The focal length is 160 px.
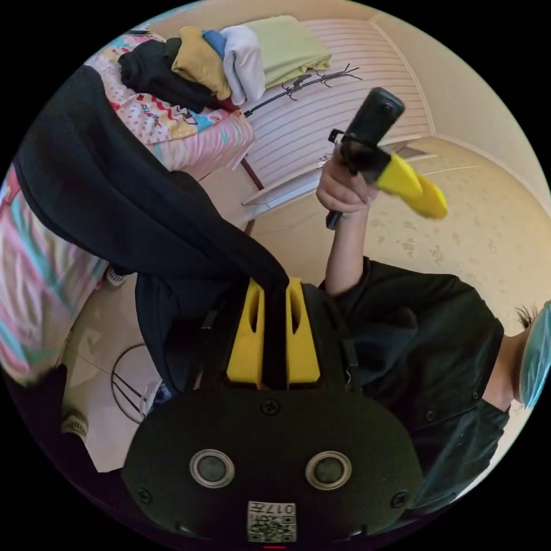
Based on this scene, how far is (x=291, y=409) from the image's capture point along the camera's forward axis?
1.77 inches

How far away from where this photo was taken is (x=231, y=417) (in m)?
0.042

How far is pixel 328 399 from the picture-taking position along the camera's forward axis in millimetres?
47

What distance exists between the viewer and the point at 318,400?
0.047m

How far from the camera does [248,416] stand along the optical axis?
4.3 cm

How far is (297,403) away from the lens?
4.7 cm
